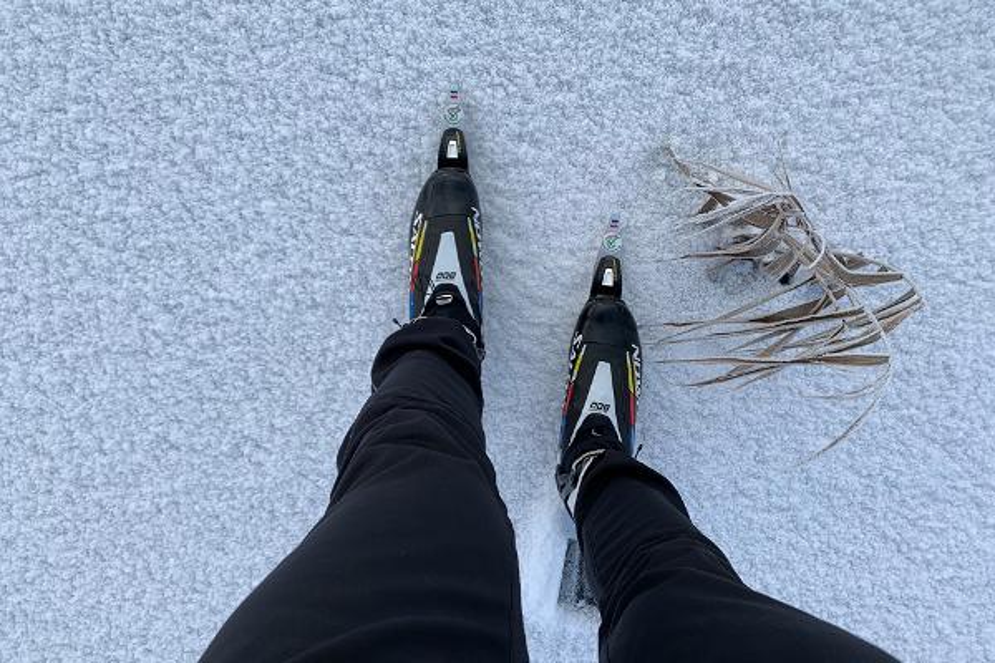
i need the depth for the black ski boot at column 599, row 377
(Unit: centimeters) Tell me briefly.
Roughly 89.0 centimetres from the viewpoint.
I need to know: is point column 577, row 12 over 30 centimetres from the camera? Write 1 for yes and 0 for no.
1
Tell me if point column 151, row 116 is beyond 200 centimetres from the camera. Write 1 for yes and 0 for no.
0
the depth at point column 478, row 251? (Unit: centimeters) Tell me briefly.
87.7 centimetres from the camera.
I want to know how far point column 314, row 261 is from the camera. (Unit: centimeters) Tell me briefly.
87.1 centimetres.
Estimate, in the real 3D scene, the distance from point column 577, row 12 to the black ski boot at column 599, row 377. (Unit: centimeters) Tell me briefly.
approx 41.0 centimetres
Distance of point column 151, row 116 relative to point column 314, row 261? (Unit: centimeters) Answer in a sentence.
It's about 23.7 centimetres.
